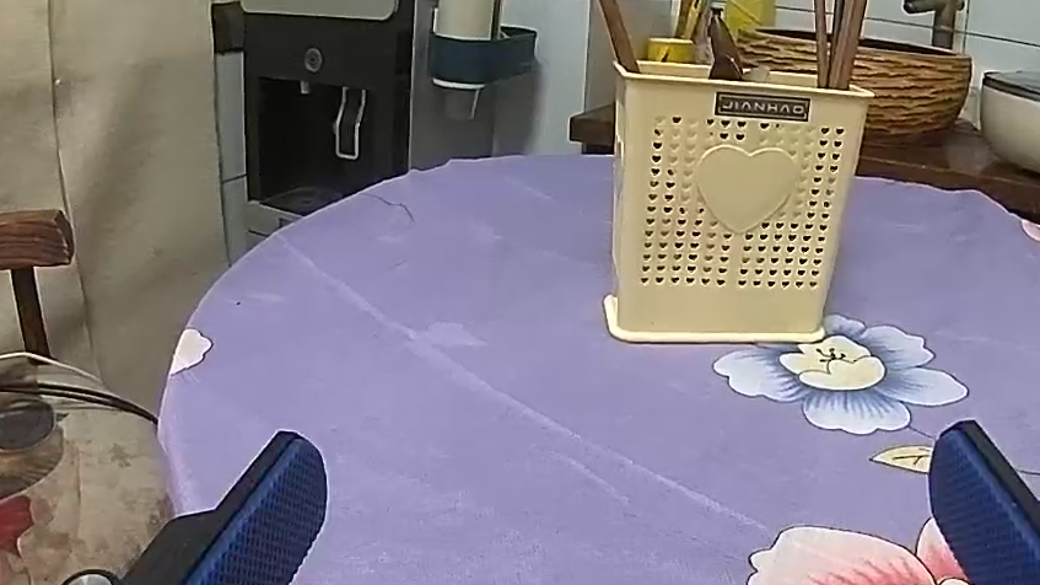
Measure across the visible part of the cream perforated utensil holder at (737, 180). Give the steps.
Actual size ≈ 13.2 cm
Edges: (614, 199), (841, 217)
Size in the image = √((841 − 614)² + (217 − 199)²) = 228 px
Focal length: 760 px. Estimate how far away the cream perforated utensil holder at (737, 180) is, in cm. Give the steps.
Distance from the camera = focal length × actual size ÷ size in the image = 760 × 13.2 ÷ 228 = 44.0 cm
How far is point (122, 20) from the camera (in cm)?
84.2
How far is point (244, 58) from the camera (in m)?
1.04
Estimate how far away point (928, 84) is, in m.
1.00
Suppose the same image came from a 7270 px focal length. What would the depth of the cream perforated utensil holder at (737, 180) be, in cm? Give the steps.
Distance from the camera = focal length × actual size ÷ size in the image = 7270 × 13.2 ÷ 228 = 420.9 cm
